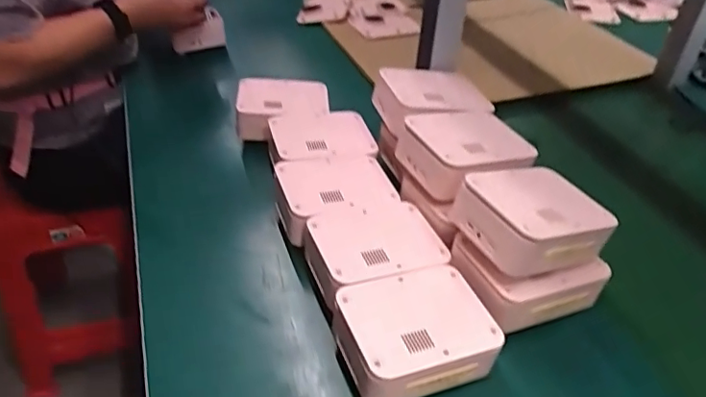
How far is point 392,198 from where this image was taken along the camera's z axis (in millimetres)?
617

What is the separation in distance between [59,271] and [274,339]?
1212 mm

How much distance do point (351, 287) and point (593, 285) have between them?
0.23m

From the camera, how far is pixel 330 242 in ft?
1.79

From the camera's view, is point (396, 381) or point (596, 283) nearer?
point (396, 381)

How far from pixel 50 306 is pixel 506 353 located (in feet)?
4.87

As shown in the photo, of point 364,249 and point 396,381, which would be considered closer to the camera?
point 396,381

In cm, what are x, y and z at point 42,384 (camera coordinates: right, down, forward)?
(-66.5, 39.9, 116.6)

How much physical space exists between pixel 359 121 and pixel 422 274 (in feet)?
0.85

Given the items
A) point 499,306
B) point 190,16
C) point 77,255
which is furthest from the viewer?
point 77,255

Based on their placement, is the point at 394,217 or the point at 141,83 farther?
the point at 141,83

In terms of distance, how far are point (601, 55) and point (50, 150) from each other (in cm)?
100.3

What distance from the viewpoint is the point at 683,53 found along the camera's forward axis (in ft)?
2.90

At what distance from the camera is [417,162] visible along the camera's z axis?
0.60m

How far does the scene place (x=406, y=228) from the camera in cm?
57.9

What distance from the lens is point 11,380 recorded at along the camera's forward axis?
158.7 cm

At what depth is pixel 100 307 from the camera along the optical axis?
156.2cm

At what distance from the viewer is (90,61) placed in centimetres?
86.8

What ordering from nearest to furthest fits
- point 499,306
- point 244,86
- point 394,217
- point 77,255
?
point 499,306
point 394,217
point 244,86
point 77,255

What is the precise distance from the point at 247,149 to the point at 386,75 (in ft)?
0.78

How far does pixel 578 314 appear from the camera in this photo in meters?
0.54

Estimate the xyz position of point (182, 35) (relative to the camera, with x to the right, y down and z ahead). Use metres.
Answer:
(-0.291, -0.278, 0.930)

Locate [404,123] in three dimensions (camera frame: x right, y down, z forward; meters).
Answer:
(0.054, -0.079, 0.588)
